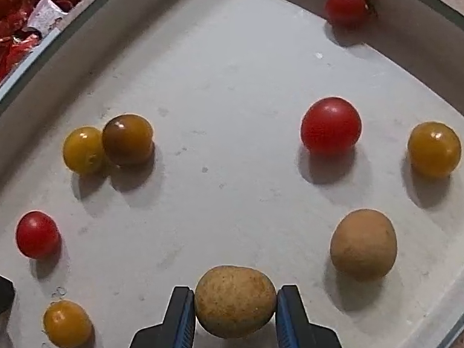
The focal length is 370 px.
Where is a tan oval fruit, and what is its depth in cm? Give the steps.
Location: (234, 302)
Edges: (235, 266), (235, 338)
Apparent size = 338 - 266 = 72 px
True size ≈ 2.3 cm
Distance from the camera = focal length * true size / apparent size = 370 * 2.3 / 72 = 11.8 cm
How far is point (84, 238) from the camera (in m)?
0.16
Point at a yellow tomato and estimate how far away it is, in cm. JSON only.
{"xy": [434, 150], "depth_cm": 12.4}
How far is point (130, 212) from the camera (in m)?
0.16
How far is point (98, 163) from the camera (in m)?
0.16
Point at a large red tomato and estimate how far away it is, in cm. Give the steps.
Location: (331, 125)
Edges: (300, 123), (361, 132)
Apparent size = sqrt((361 - 300)^2 + (132 - 123)^2) = 62 px
True size ≈ 2.3 cm
Distance from the camera = focal length * true size / apparent size = 370 * 2.3 / 62 = 13.7 cm
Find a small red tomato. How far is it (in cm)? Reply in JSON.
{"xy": [346, 8], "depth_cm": 14.9}
